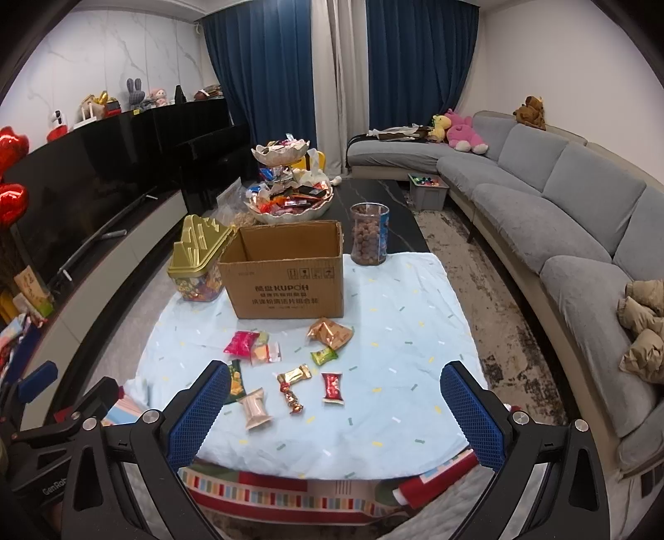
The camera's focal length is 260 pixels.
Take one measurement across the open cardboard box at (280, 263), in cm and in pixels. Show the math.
Real span ≈ 20.9 cm
Edges: (280, 224), (282, 319)
Span in pixels = √((282 - 280)² + (319 - 224)²) = 95 px
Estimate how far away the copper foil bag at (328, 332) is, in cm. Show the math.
Real span ≈ 7.4 cm
Edges: (312, 324), (347, 342)
Span in pixels = √((347 - 312)² + (342 - 324)²) = 39 px
Distance = focal length · real span / span in pixels = 260 · 7.4 / 39 = 49.3 cm
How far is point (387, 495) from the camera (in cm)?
30.5
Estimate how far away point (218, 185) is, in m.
2.058
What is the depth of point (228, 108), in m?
2.277
